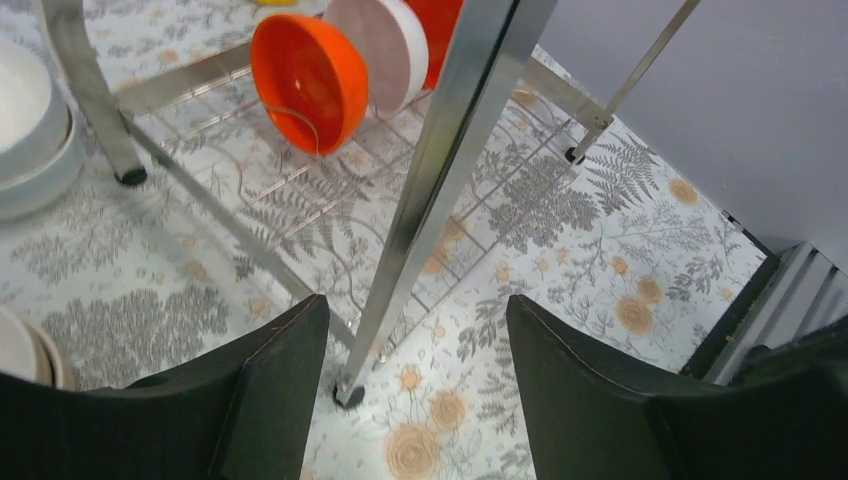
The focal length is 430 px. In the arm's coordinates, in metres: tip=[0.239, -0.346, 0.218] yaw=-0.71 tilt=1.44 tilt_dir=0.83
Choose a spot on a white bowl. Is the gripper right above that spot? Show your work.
White bowl: pixel (33, 107)
Spot straight below the gripper: (348, 411)
Error right in the image ≈ -0.229 m
Error up in the image ≈ 0.156 m
Image right, in the arm's axes = (cos(yaw), sin(yaw)) = (cos(-0.71), sin(-0.71)) = (0.758, -0.652)
Image up, in the arm's axes = (-sin(yaw), cos(yaw)) = (0.652, 0.758)
Move = error right × image right + error up × image up = -0.229 × (0.758, -0.652) + 0.156 × (0.652, 0.758) = (-0.072, 0.268) m
New position = tip + move = (0.239, -0.346) + (-0.072, 0.268) = (0.167, -0.078) m
Distance to move = √((-0.072)² + 0.268²) = 0.278 m
Lined up (within 0.02 m)? 0.278 ≥ 0.02, so no
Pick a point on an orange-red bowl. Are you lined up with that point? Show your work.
Orange-red bowl: pixel (310, 72)
Spot straight below the gripper: (348, 411)
Error right in the image ≈ -0.069 m
Error up in the image ≈ 0.263 m
Image right, in the arm's axes = (cos(yaw), sin(yaw)) = (cos(-0.71), sin(-0.71)) = (0.758, -0.652)
Image up, in the arm's axes = (-sin(yaw), cos(yaw)) = (0.652, 0.758)
Move = error right × image right + error up × image up = -0.069 × (0.758, -0.652) + 0.263 × (0.652, 0.758) = (0.119, 0.244) m
New position = tip + move = (0.239, -0.346) + (0.119, 0.244) = (0.358, -0.102) m
Distance to move = √(0.119² + 0.244²) = 0.271 m
Lined up (within 0.02 m)? 0.271 ≥ 0.02, so no
